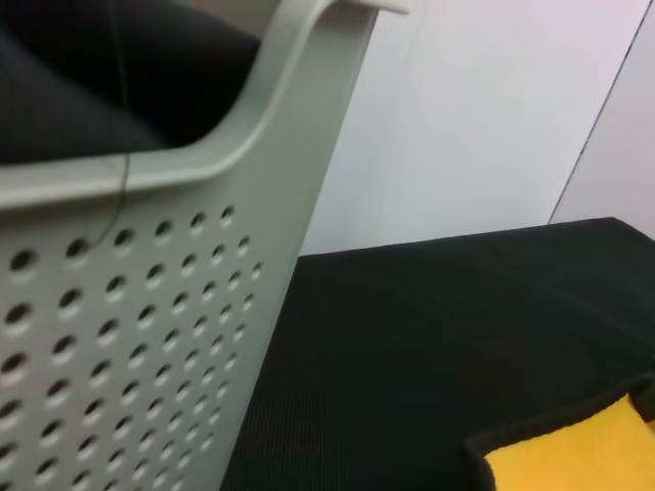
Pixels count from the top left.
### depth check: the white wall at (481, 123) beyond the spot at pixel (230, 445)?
yes

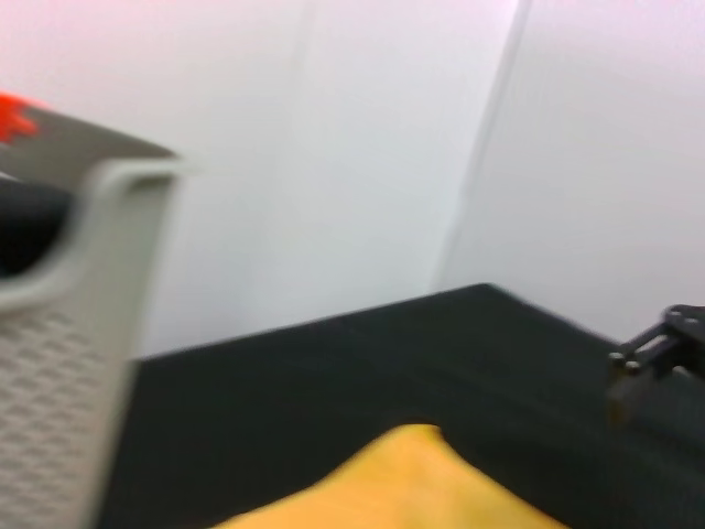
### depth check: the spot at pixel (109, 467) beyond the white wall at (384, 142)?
no

